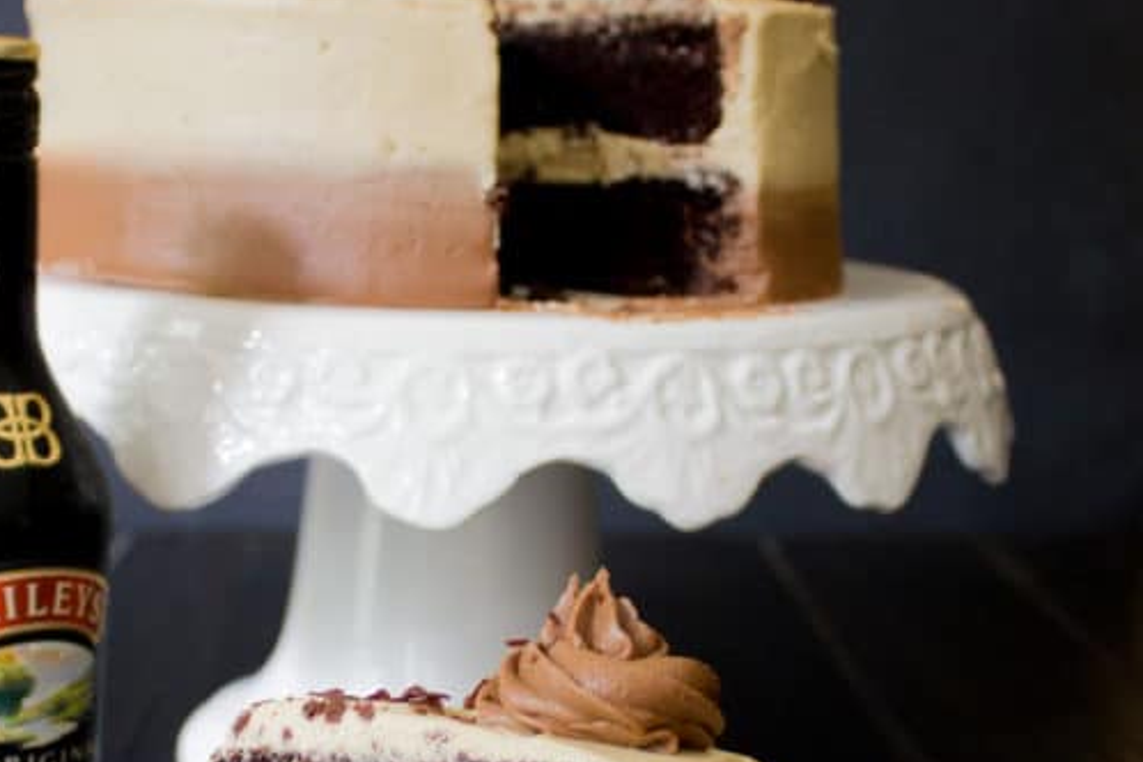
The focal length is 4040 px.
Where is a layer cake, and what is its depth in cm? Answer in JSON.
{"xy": [434, 111], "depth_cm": 91.0}
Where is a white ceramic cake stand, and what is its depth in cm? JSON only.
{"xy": [501, 444], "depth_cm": 85.2}
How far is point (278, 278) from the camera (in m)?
0.916
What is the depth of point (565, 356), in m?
0.859
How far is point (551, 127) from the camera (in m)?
1.035
